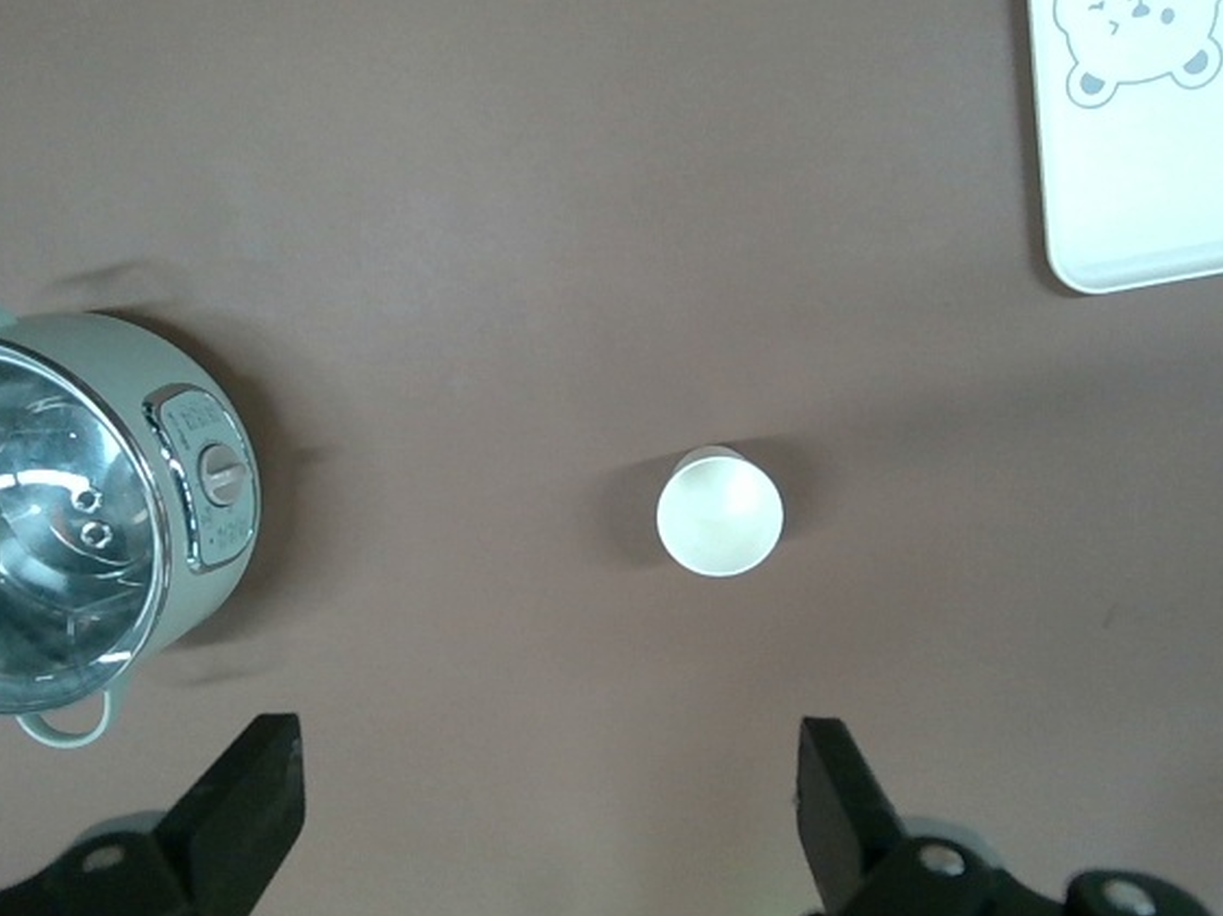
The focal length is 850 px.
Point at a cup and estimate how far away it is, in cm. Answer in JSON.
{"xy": [719, 516], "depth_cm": 51.8}
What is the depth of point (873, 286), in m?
0.568
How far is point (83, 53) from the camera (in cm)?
57.4
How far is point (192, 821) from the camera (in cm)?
11.6
